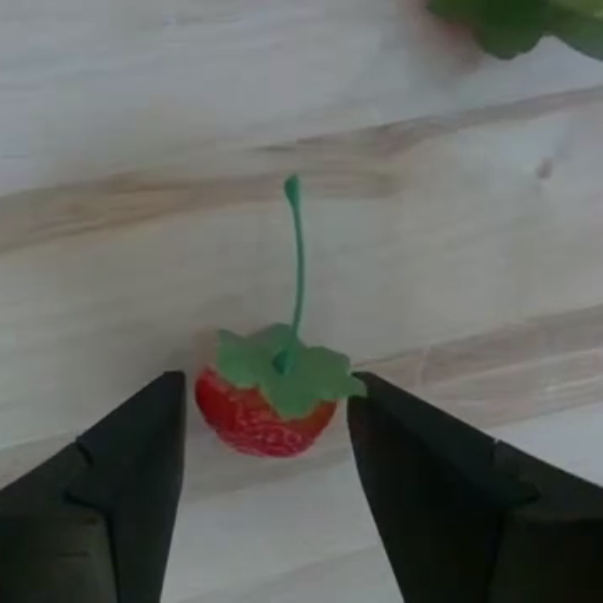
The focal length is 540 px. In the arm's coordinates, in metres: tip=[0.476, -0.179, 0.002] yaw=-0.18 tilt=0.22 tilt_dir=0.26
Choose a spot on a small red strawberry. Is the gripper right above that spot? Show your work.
Small red strawberry: pixel (273, 384)
Going straight down, the gripper lands at: (270, 400)
Gap right in the image ≈ -0.003 m
Gap up in the image ≈ 0.009 m
Image right, in the arm's axes = (cos(yaw), sin(yaw)) = (cos(-0.18), sin(-0.18)) = (0.984, -0.179)
Image up, in the arm's axes = (-sin(yaw), cos(yaw)) = (0.179, 0.984)
Move = gap right · image right + gap up · image up = -0.003 · (0.984, -0.179) + 0.009 · (0.179, 0.984) = (-0.001, 0.009) m
Target = tip + move = (0.476, -0.179) + (-0.001, 0.009) = (0.475, -0.170) m
Distance to move = √((-0.001)² + 0.009²) = 0.009 m
Lined up (within 0.02 m)? 0.009 < 0.02, so yes
